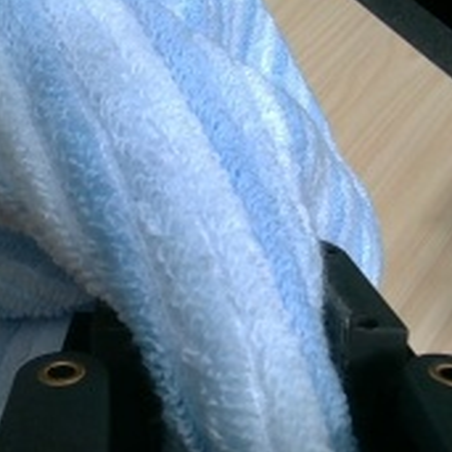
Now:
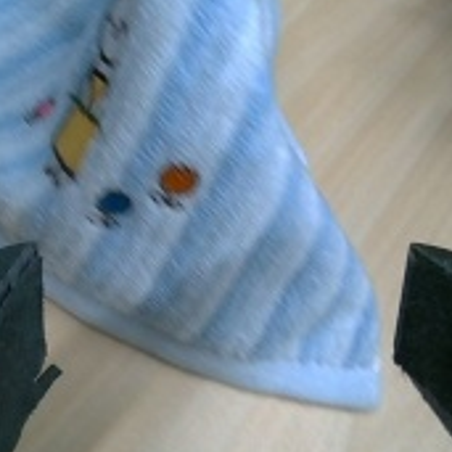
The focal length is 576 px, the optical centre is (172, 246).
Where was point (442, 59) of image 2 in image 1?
out of view
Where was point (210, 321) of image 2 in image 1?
out of view
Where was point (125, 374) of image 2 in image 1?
out of view
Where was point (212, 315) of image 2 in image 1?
out of view
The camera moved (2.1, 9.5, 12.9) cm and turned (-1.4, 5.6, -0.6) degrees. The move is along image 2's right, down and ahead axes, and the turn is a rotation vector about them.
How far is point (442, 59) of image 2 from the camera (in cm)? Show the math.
Same point in image 1: out of view, so can't triangulate
Depth by eye: about 29.1 cm
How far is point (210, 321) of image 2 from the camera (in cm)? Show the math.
Same point in image 1: out of view, so can't triangulate
Depth by eye: about 15.9 cm
